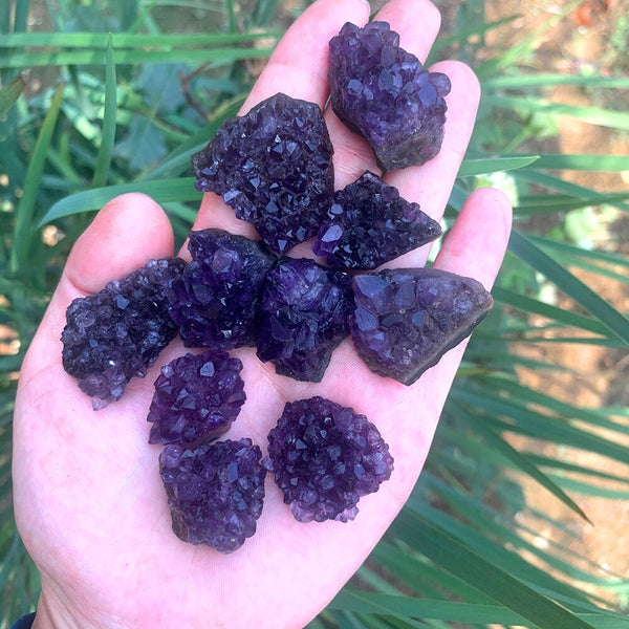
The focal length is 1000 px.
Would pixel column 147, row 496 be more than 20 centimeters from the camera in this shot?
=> yes
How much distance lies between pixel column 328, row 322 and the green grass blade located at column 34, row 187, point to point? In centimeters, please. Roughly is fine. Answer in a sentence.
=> The Euclidean distance from pixel column 328, row 322 to the green grass blade located at column 34, row 187 measures 12 centimeters.
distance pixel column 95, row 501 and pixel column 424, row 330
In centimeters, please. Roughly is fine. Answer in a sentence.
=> In the real scene, pixel column 95, row 501 and pixel column 424, row 330 are separated by 13 centimeters, point to point.
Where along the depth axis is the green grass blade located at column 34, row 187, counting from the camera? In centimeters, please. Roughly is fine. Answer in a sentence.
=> In camera coordinates, the green grass blade located at column 34, row 187 has a depth of 36 centimeters.
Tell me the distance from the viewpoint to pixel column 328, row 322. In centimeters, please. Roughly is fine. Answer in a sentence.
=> The distance between the lens and pixel column 328, row 322 is 36 centimeters.
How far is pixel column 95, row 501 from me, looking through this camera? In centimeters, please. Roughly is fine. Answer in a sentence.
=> From the lens, pixel column 95, row 501 is about 33 centimeters away.
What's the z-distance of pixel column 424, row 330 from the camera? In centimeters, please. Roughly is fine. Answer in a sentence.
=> Pixel column 424, row 330 appears at a camera distance of 35 centimeters.
